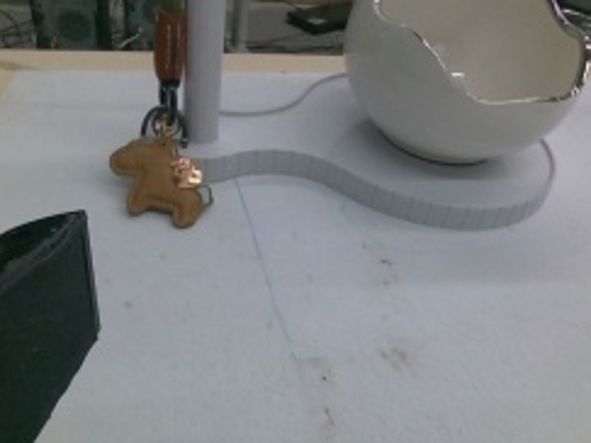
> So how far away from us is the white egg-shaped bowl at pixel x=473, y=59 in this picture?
Approximately 345 millimetres.
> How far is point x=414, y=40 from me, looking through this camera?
Maybe 255 millimetres.
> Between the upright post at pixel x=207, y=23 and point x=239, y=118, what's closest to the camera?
That would be the upright post at pixel x=207, y=23.
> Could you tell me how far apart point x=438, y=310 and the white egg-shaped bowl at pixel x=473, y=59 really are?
I get 187 millimetres.
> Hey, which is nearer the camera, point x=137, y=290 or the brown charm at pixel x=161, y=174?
Point x=137, y=290 is in front.
